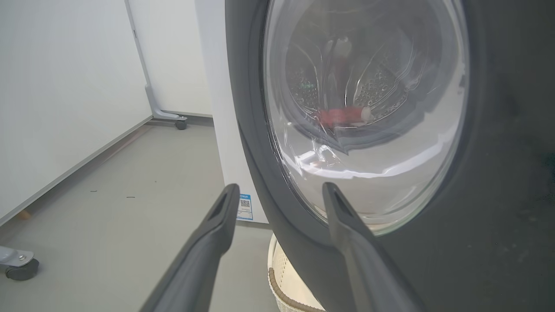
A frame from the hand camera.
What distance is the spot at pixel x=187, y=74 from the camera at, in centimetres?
104.0 centimetres
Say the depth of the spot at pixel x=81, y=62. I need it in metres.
0.736 metres
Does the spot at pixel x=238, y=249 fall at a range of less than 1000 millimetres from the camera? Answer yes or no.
yes
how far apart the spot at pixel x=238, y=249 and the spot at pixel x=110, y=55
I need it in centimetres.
97.0 centimetres
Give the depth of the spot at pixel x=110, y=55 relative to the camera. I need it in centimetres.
85.7 centimetres
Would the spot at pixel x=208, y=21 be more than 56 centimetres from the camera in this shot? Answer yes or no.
no
